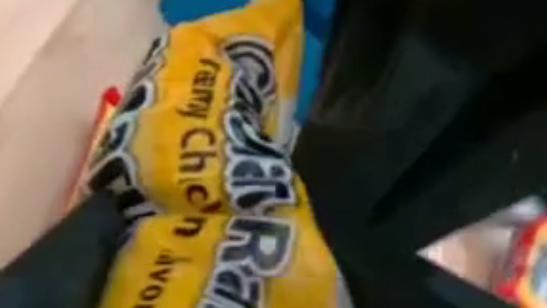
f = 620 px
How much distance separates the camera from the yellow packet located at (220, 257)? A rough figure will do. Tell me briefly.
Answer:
Its depth is about 8 cm.
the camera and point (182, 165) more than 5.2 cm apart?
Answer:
Yes.
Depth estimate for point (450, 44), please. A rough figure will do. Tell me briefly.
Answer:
Close to 11 cm.
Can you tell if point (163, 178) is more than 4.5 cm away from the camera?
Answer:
Yes.
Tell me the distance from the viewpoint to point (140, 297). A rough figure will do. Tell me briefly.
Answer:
7 cm or so.
